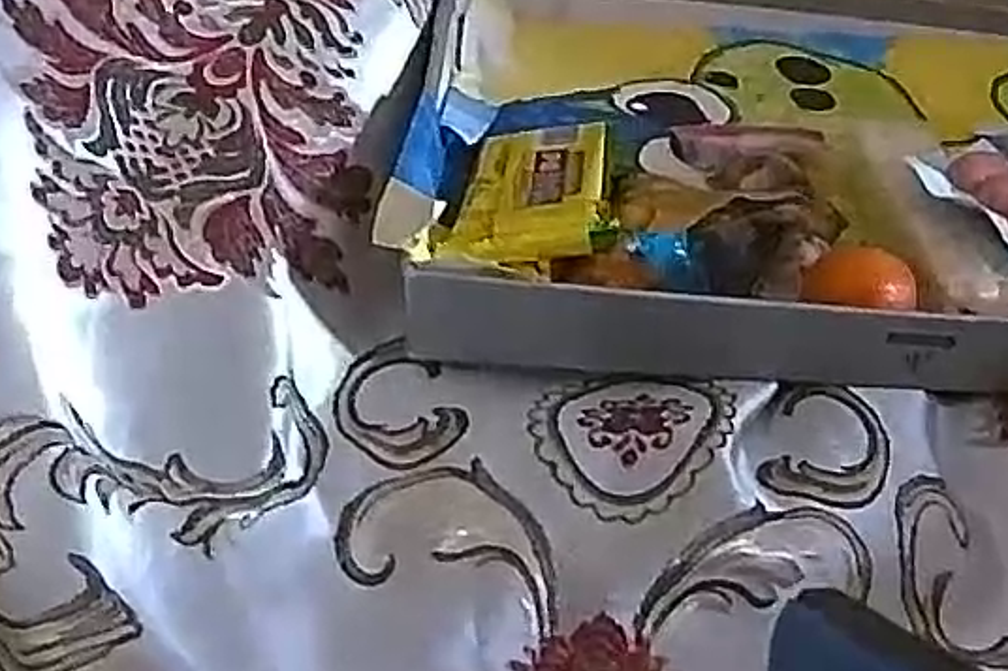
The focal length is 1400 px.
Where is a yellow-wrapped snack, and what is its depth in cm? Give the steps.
Position in the image: (538, 183)
Endpoints: (464, 199), (606, 191)
Apparent span = sqrt((606 - 464)^2 + (199 - 191)^2) = 142 px
Actual span: about 4.9 cm
Depth = focal length * actual span / apparent span = 1400 * 4.9 / 142 = 48.3 cm
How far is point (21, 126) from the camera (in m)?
0.439
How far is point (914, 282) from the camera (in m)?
0.418
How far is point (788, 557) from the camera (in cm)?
36.7
